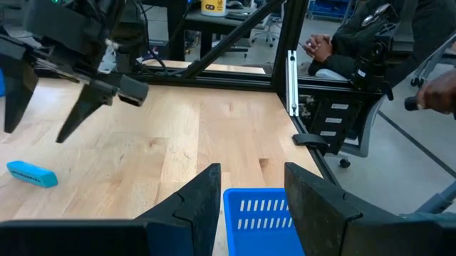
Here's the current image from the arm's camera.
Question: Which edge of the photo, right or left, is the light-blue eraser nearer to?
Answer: left

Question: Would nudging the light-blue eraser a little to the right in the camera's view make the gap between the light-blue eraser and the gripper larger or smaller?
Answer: smaller

